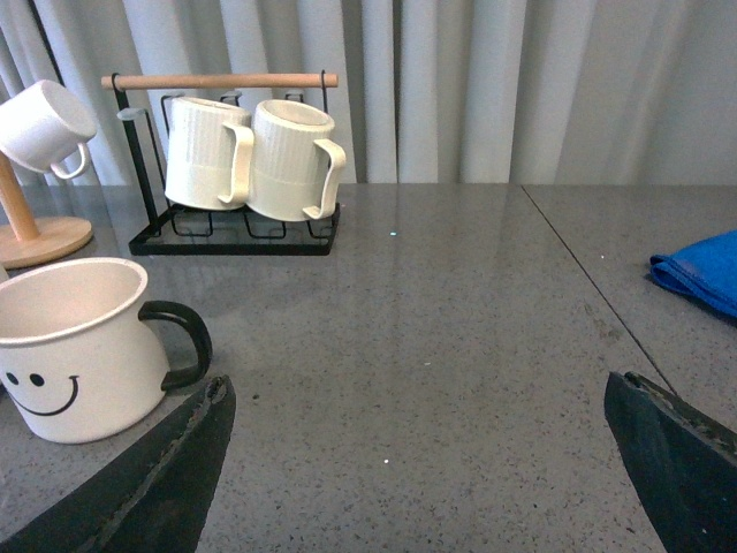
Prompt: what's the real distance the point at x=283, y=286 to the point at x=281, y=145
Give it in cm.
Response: 13.2 centimeters.

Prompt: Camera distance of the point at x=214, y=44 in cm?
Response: 64.2 centimeters.

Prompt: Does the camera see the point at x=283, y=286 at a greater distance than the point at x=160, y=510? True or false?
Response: True.

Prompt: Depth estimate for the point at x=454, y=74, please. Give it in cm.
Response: 65.5 centimeters.

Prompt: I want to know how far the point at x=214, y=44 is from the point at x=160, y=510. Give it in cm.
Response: 70.6 centimeters.

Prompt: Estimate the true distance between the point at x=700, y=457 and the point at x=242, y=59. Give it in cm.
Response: 69.1 centimeters.

